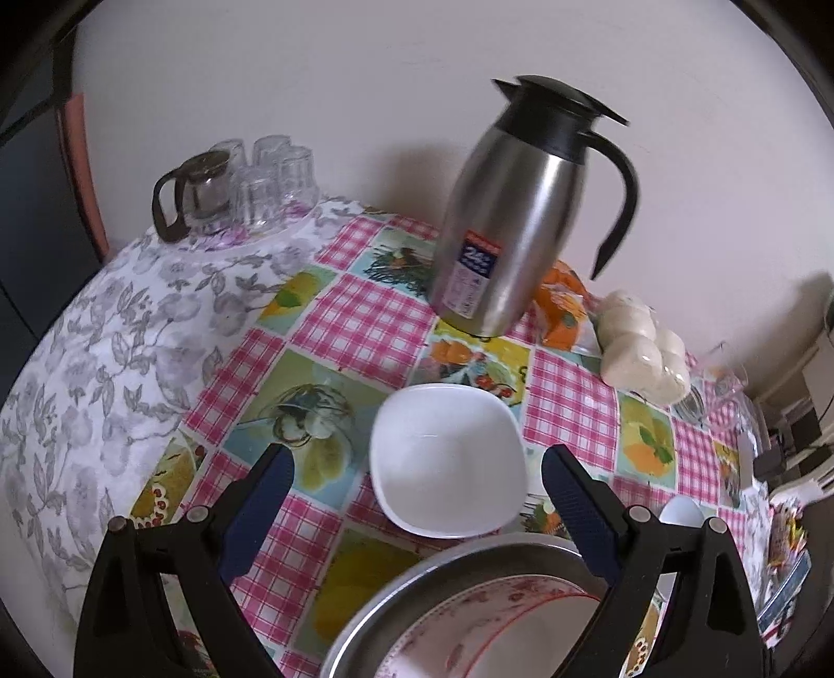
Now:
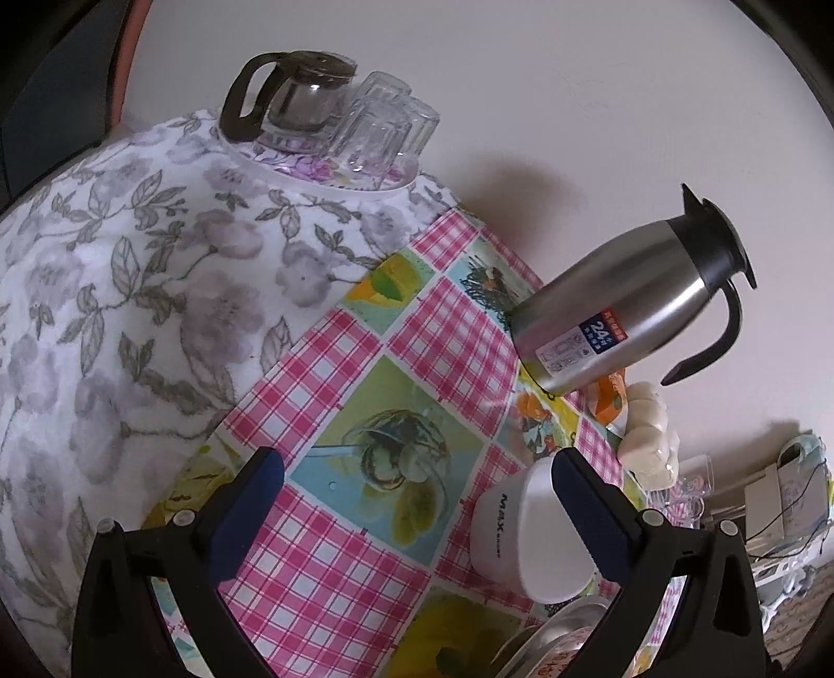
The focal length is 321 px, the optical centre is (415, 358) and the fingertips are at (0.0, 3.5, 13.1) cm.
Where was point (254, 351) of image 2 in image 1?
[198, 373]
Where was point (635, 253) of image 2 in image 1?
[478, 169]
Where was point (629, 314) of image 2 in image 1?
[510, 226]
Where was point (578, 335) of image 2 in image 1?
[461, 268]
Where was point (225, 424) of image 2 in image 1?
[183, 421]
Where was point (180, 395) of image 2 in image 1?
[158, 411]
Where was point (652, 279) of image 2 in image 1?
[505, 183]
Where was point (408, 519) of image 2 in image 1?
[317, 469]
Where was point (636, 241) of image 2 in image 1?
[475, 159]
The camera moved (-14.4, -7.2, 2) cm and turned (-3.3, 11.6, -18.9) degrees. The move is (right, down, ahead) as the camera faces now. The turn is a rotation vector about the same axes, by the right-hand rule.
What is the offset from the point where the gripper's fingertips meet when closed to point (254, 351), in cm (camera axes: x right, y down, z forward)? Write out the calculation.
In image 1: (198, 373)
Lens distortion: too large to triangulate
Depth ~ 19.1 cm
Right of the camera ~ -10.5 cm
Down from the camera ~ -0.5 cm
From the fingertips = (right, down, depth) - fingertips = (-10.5, -0.5, 19.1) - (0.0, 3.5, 13.1) = (-10.5, -4.0, 6.0) cm
Between the fingers? no
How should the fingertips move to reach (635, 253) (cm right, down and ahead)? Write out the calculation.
In image 1: (478, 169)
Lens distortion: too large to triangulate
Depth ~ 22.7 cm
Right of the camera ~ 19.8 cm
Down from the camera ~ -9.4 cm
From the fingertips = (right, down, depth) - fingertips = (19.8, -9.4, 22.7) - (0.0, 3.5, 13.1) = (19.8, -12.9, 9.6) cm
Between the fingers? no
